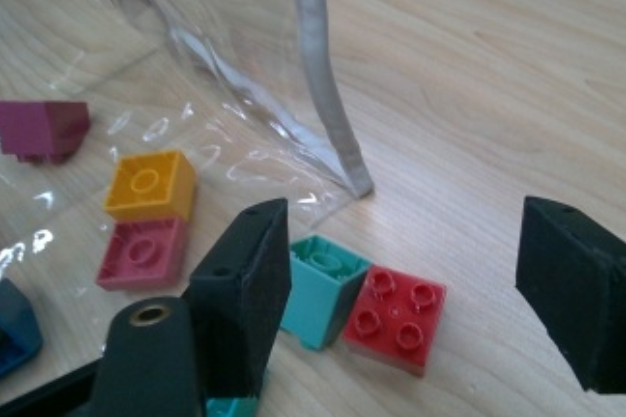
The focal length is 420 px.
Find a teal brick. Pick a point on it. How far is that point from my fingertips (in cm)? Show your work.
Where the fingertips would meet: pixel (401, 221), depth: about 11.2 cm
Teal brick: pixel (321, 286), depth: about 15.4 cm
Ahead = object depth - fingertip depth = 15.4 - 11.2 = 4.2 cm
Right of the fingertips: about -2.6 cm
Down from the fingertips: about 2.6 cm
Straight-line distance = sqrt(ahead^2 + right^2 + down^2) = sqrt(4.2^2 + (-2.6)^2 + 2.6^2) = 5.6 cm
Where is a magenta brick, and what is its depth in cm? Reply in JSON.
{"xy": [41, 126], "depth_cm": 22.5}
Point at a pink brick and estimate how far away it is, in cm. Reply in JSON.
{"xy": [142, 253], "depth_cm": 19.3}
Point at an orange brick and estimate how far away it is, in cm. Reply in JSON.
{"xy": [151, 186], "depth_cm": 19.5}
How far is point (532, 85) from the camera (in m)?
0.24
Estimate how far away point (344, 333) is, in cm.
15.3
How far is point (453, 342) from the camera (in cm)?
16.6
